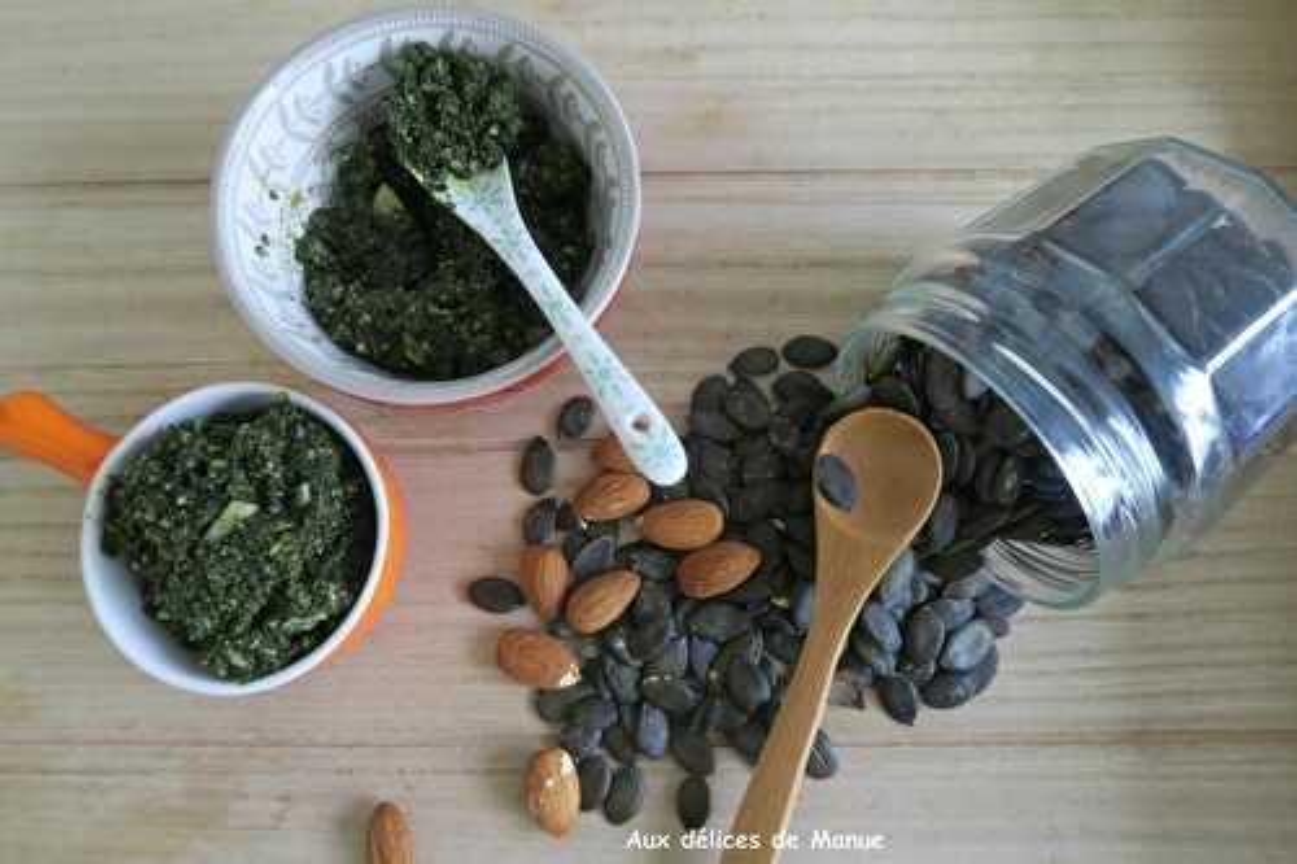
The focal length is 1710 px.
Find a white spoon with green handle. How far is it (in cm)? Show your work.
Pixel: (481, 190)
Endpoints: (408, 45), (667, 481)
Apparent size = √((667 − 408)² + (481 − 45)²) = 507 px
Real size ≈ 13.2 cm
Distance from the camera = focal length × real size ÷ apparent size = 1710 × 13.2 ÷ 507 = 44.5 cm
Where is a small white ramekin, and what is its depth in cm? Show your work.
Pixel: (304, 169)
Endpoints: (216, 242), (621, 112)
Apparent size = √((621 − 216)² + (242 − 112)²) = 425 px
Real size ≈ 11.1 cm
Distance from the camera = focal length × real size ÷ apparent size = 1710 × 11.1 ÷ 425 = 44.7 cm
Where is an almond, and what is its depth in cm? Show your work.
Pixel: (553, 790)
Endpoints: (551, 748), (559, 836)
Apparent size = √((559 − 551)² + (836 − 748)²) = 88 px
Real size ≈ 2.3 cm
Distance from the camera = focal length × real size ÷ apparent size = 1710 × 2.3 ÷ 88 = 44.7 cm
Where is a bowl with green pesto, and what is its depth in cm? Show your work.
Pixel: (390, 234)
Endpoints: (229, 291), (618, 115)
Apparent size = √((618 − 229)² + (291 − 115)²) = 427 px
Real size ≈ 11.2 cm
Distance from the camera = focal length × real size ÷ apparent size = 1710 × 11.2 ÷ 427 = 44.9 cm
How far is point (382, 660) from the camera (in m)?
0.47
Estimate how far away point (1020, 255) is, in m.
0.44
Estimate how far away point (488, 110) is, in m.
0.45
